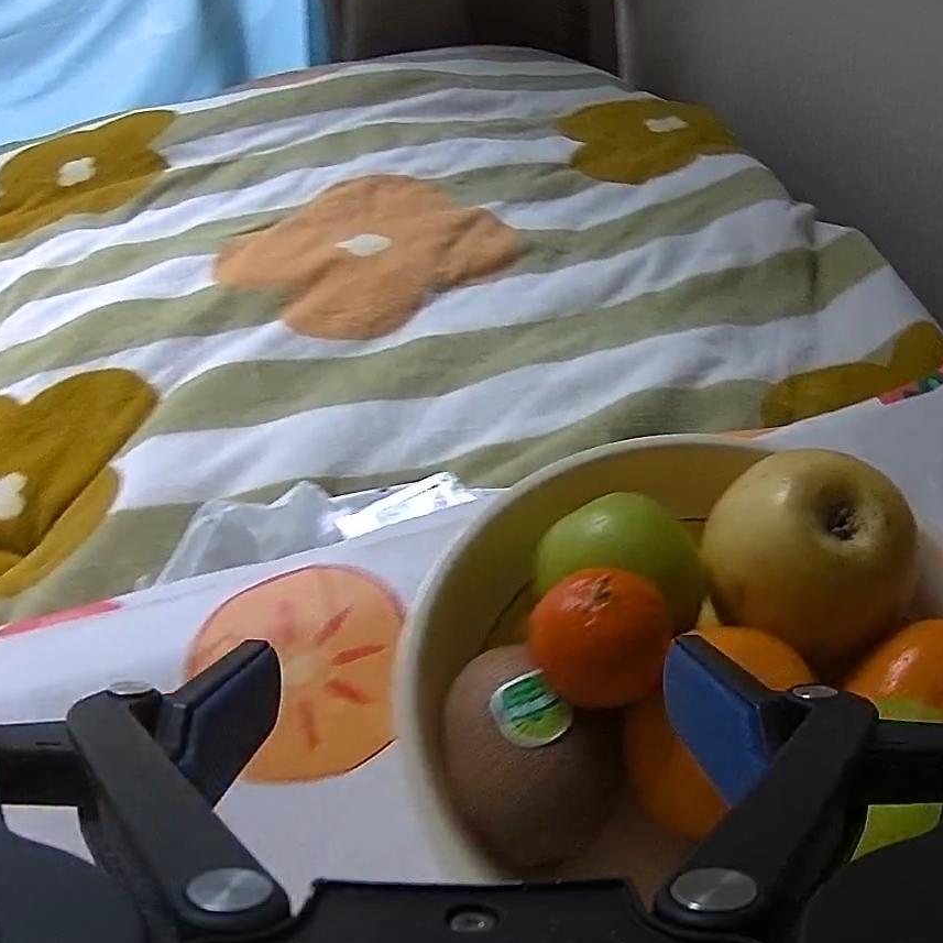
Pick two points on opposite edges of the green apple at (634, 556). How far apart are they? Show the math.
Actual size ~ 4.9 cm
Edges: (545, 534), (702, 573)
Size in the image = sqrt((702 - 545)**2 + (573 - 534)**2) = 162 px
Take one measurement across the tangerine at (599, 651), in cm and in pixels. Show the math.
Actual size ~ 3.6 cm
Edges: (599, 568), (599, 708)
Size in the image = 708 - 568 = 140 px
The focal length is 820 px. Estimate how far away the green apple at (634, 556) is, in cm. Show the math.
Distance from the camera = focal length * actual size / size in the image = 820 * 4.9 / 162 = 24.8 cm
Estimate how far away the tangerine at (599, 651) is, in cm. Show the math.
Distance from the camera = focal length * actual size / size in the image = 820 * 3.6 / 140 = 21.1 cm
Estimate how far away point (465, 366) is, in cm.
65.7
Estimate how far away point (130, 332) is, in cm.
68.9
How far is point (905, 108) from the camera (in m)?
0.797
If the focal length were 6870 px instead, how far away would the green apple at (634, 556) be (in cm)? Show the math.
Distance from the camera = focal length * actual size / size in the image = 6870 * 4.9 / 162 = 207.8 cm
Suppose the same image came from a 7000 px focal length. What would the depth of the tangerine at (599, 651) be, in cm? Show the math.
Distance from the camera = focal length * actual size / size in the image = 7000 * 3.6 / 140 = 180.0 cm
